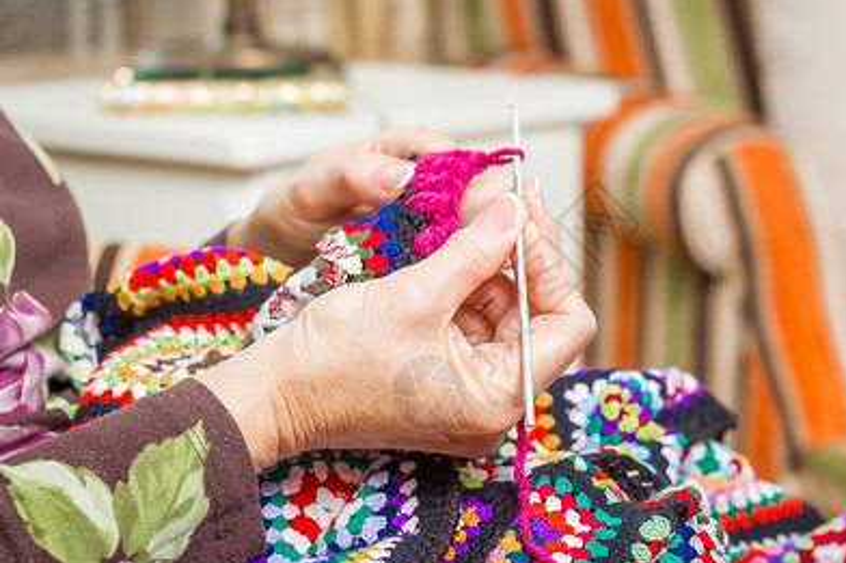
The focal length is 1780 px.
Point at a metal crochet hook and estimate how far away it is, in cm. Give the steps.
Location: (521, 268)
Endpoints: (512, 100), (529, 428)
Apparent size = sqrt((529 - 512)^2 + (428 - 100)^2) = 328 px
Physical size: about 13.5 cm
Depth = focal length * physical size / apparent size = 1780 * 13.5 / 328 = 73.3 cm
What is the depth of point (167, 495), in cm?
70.2
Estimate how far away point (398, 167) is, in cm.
83.9
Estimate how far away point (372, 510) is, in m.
0.75
